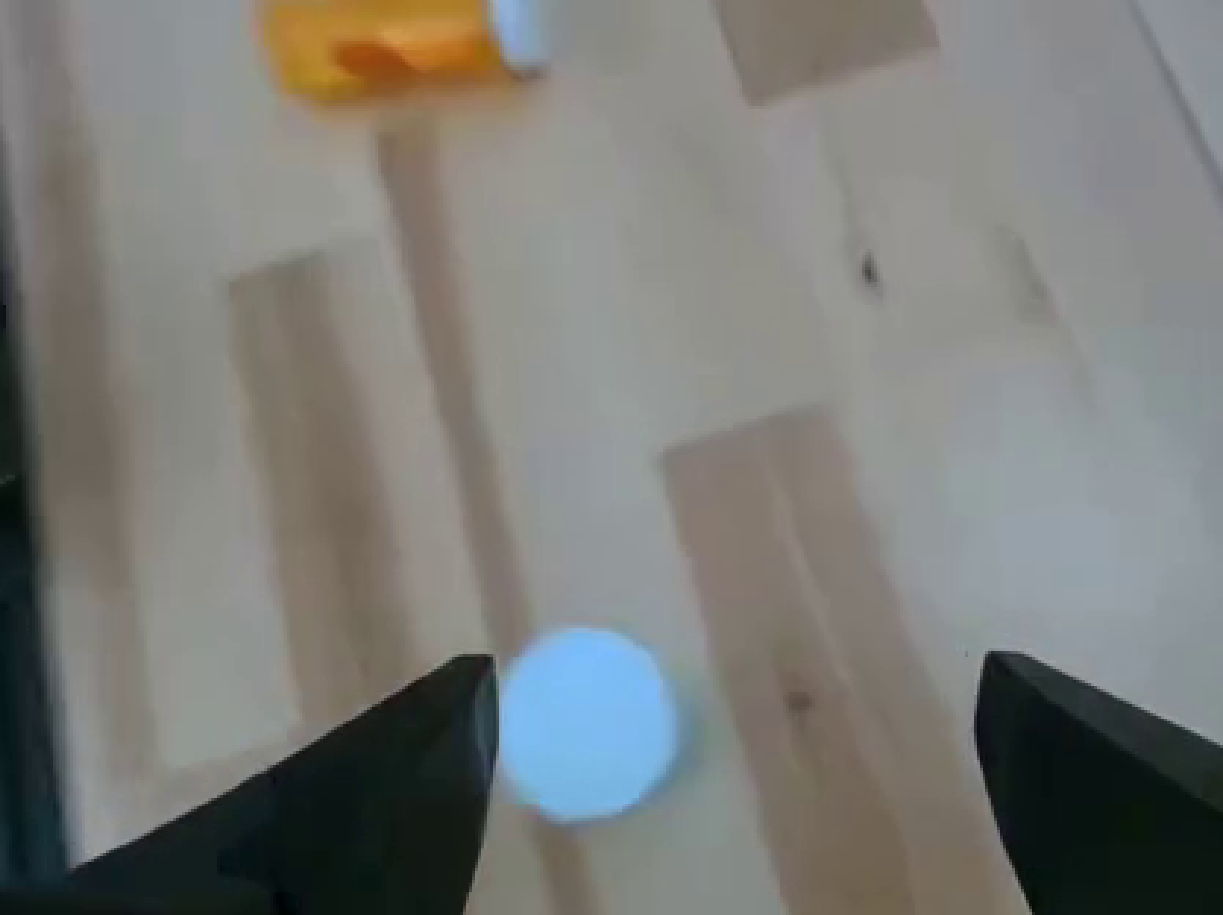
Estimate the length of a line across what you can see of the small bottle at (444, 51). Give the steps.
True span ≈ 6.7 cm
Edges: (271, 51), (544, 51)
Span in pixels = 544 − 271 = 273 px
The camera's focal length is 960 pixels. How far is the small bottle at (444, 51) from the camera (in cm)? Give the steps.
Distance = focal length × true span / span in pixels = 960 × 6.7 / 273 = 23.6 cm
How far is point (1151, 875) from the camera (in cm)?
7.4
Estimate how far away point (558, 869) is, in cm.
19.2
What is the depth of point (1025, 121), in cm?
20.9
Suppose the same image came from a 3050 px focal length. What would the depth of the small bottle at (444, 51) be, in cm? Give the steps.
Distance = focal length × true span / span in pixels = 3050 × 6.7 / 273 = 74.9 cm
